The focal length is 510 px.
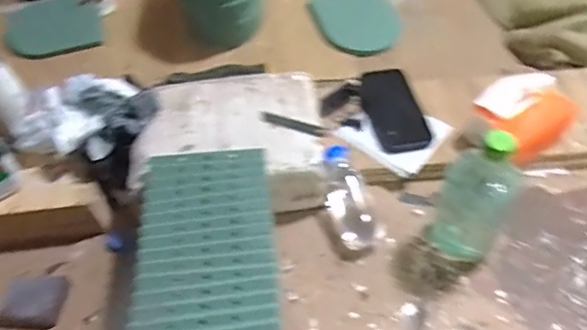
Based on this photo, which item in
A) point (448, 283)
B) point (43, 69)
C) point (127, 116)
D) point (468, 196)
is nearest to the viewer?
point (468, 196)

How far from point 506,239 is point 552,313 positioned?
10.5cm

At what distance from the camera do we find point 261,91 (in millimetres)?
735

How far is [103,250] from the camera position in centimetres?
72.3

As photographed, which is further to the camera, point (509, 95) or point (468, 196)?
point (509, 95)

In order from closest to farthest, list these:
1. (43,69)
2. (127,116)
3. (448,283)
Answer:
(448,283) < (127,116) < (43,69)

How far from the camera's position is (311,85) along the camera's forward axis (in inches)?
30.65

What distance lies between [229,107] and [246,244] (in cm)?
23.3

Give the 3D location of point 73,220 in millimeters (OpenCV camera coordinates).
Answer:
(-312, 79, 724)

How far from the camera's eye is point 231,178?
0.624 m

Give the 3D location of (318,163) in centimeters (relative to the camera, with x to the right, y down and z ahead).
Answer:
(3.3, -0.2, 67.3)

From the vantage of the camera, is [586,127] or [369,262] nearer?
[369,262]

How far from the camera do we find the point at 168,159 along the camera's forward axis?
0.663 m

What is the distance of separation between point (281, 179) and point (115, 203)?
0.899 feet

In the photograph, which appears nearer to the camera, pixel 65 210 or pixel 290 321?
pixel 290 321

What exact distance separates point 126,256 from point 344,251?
30.3 centimetres

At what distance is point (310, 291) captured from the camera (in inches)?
25.95

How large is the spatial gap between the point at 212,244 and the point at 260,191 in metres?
0.089

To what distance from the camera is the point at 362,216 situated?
0.680 m

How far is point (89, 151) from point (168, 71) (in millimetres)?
274

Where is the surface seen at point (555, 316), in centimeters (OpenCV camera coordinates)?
(31.9, 18.5, 62.2)

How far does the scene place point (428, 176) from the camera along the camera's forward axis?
0.728 metres

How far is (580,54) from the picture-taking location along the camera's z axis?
852mm
